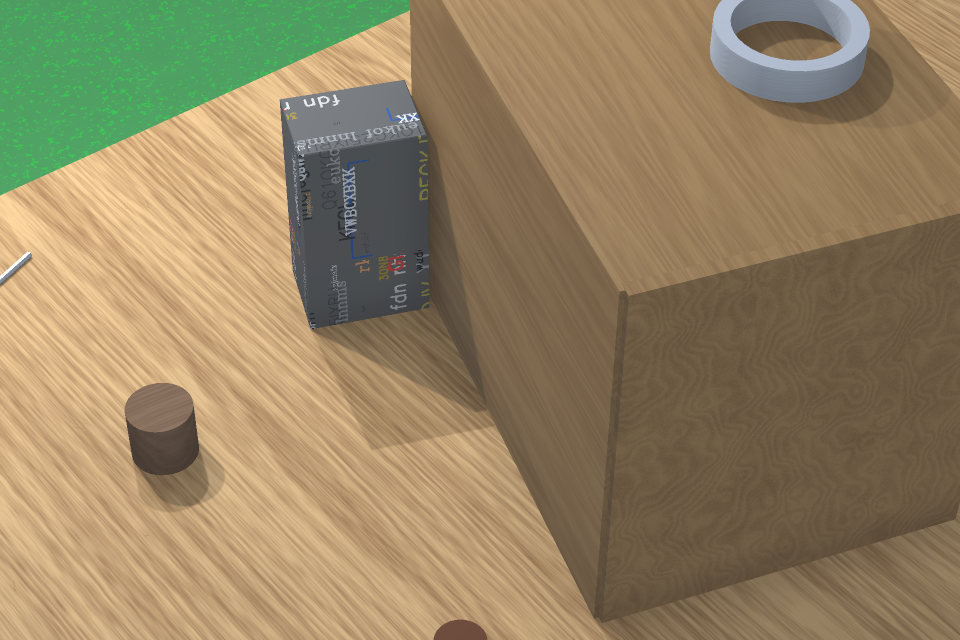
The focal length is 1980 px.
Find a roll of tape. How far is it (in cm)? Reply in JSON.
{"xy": [790, 73], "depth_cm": 120.9}
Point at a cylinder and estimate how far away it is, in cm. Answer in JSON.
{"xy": [162, 428], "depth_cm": 136.2}
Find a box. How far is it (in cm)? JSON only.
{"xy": [357, 202], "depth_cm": 142.3}
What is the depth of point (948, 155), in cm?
118.8
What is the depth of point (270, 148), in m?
1.653
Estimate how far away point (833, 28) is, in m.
1.270
